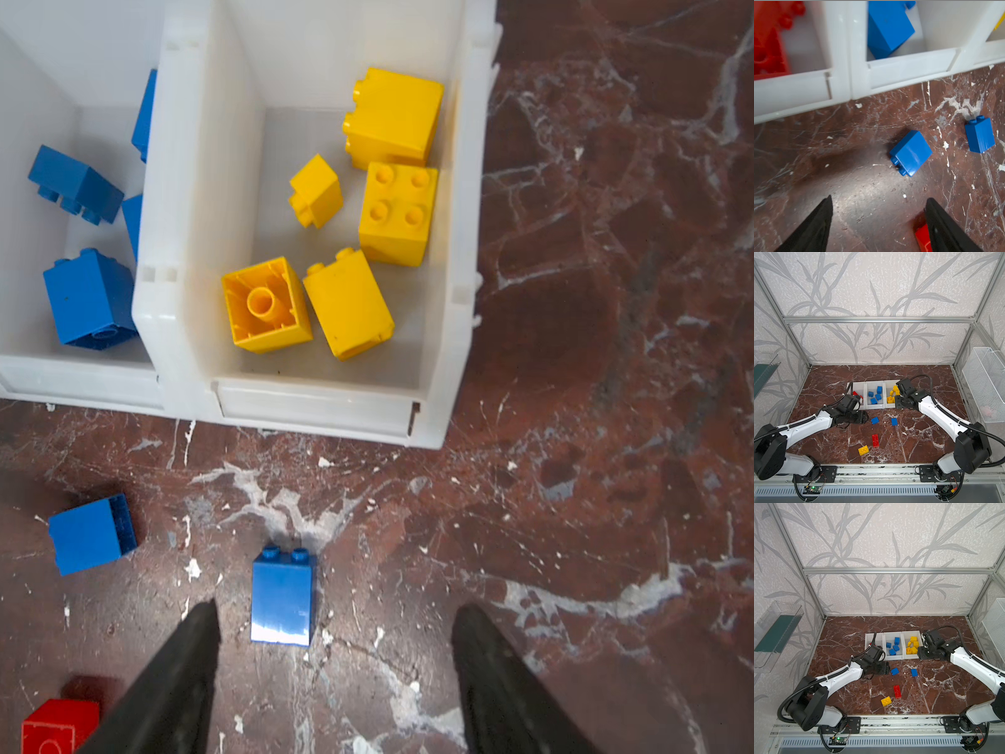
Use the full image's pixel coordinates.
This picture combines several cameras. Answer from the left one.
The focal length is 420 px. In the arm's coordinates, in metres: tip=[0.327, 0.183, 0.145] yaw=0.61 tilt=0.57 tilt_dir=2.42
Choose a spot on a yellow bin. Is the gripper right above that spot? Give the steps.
Yellow bin: pixel (318, 405)
Going straight down, the gripper lands at: (373, 501)
Gap right in the image ≈ -0.022 m
Gap up in the image ≈ 0.047 m
Image right, in the arm's axes = (cos(yaw), sin(yaw)) = (cos(0.61), sin(0.61)) = (0.820, 0.573)
Image up, in the arm's axes = (-sin(yaw), cos(yaw)) = (-0.573, 0.820)
Move = gap right * image right + gap up * image up = -0.022 * (0.820, 0.573) + 0.047 * (-0.573, 0.820) = (-0.045, 0.026) m
Target = tip + move = (0.327, 0.183) + (-0.045, 0.026) = (0.282, 0.209) m
Distance to move = sqrt((-0.045)^2 + 0.026^2) = 0.052 m
Lined up (within 0.02 m)? 0.052 >= 0.02, so no
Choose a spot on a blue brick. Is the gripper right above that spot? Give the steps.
Blue brick: pixel (91, 535)
Going straight down, the gripper lands at: (373, 501)
Gap right in the image ≈ -0.154 m
Gap up in the image ≈ -0.019 m
Image right, in the arm's axes = (cos(yaw), sin(yaw)) = (cos(0.61), sin(0.61)) = (0.820, 0.573)
Image up, in the arm's axes = (-sin(yaw), cos(yaw)) = (-0.573, 0.820)
Move = gap right * image right + gap up * image up = -0.154 * (0.820, 0.573) + (-0.019) * (-0.573, 0.820) = (-0.115, -0.104) m
Target = tip + move = (0.327, 0.183) + (-0.115, -0.104) = (0.212, 0.079) m
Distance to move = sqrt((-0.115)^2 + (-0.104)^2) = 0.155 m
Lined up (within 0.02 m)? 0.155 >= 0.02, so no
